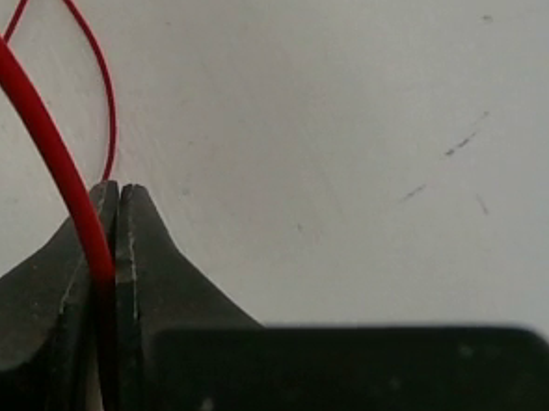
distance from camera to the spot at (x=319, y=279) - 0.358 meters
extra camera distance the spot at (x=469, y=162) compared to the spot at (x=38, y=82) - 0.070 meters
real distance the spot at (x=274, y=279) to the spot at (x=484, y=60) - 0.156 meters
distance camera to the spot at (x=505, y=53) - 0.390 meters
